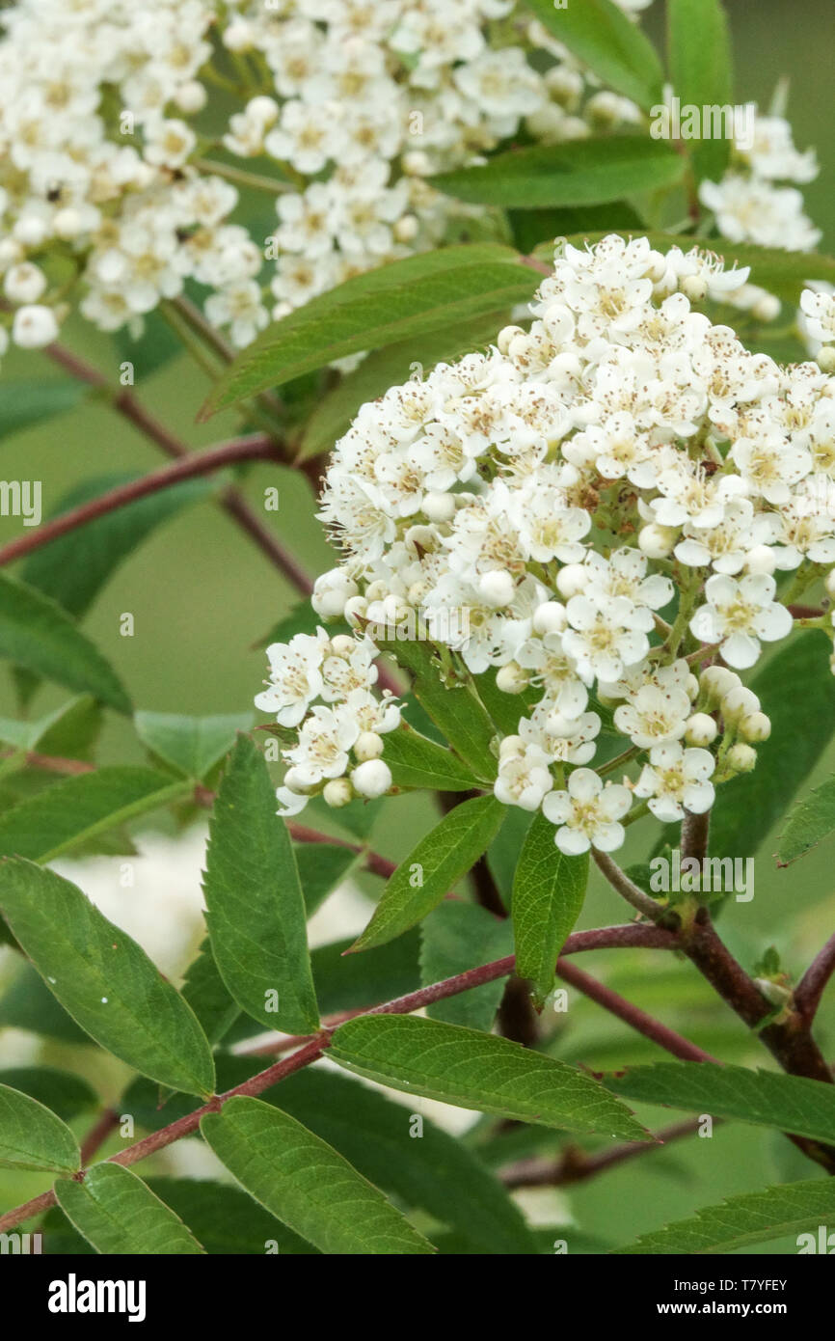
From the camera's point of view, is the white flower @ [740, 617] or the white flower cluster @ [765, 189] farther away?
The white flower cluster.
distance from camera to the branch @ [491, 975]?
The depth is 10.2 inches.
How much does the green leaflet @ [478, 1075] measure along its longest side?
Looks like 1.4 inches.
